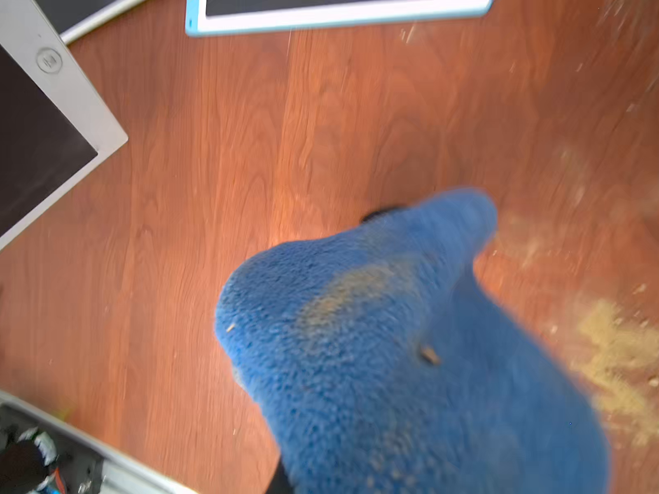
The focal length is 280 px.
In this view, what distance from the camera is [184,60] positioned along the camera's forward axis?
0.29 metres

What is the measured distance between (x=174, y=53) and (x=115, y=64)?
3.21 inches

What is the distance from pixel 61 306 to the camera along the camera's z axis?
361mm

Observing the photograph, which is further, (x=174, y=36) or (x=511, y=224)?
(x=174, y=36)

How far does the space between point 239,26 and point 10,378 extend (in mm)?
540

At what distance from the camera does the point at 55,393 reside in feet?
1.23

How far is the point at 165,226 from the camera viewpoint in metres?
0.31

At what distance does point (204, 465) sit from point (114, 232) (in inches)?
10.67

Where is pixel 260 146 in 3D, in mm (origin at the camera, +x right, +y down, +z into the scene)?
(-68, -93, 273)

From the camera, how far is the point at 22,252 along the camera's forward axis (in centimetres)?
37.5

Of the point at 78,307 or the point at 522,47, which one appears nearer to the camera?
the point at 522,47

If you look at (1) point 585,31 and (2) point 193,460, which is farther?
(2) point 193,460

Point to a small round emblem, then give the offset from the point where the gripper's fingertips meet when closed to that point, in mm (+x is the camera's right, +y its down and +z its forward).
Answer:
(49, 60), offset (-157, -147, 58)

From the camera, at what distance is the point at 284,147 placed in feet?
0.87

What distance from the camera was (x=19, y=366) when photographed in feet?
1.28

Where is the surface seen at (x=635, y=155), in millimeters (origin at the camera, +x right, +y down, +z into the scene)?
(220, -61, 197)

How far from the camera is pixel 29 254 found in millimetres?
371

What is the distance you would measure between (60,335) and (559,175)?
571 mm
